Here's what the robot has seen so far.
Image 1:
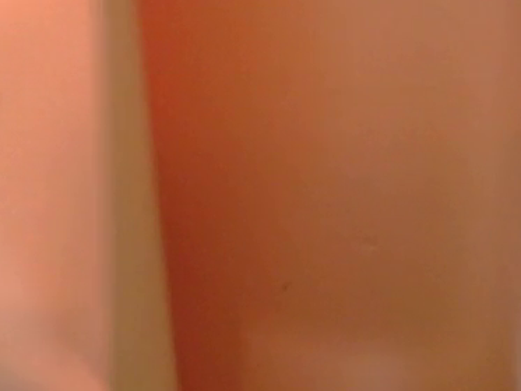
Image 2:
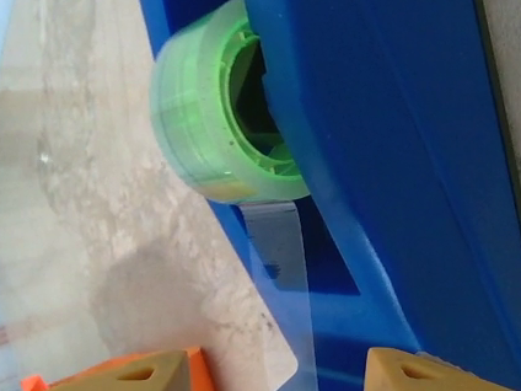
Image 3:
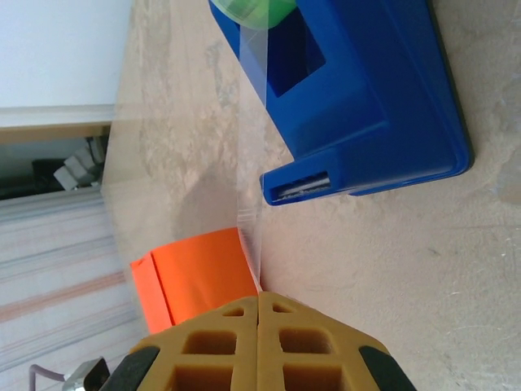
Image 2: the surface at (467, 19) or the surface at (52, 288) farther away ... the surface at (52, 288)
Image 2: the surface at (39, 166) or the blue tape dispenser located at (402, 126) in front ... the blue tape dispenser located at (402, 126)
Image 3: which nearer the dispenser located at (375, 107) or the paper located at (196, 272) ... the dispenser
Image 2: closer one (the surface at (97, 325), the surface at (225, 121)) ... the surface at (225, 121)
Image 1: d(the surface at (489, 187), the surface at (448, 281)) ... 1.6 cm
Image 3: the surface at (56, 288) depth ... 79.8 cm
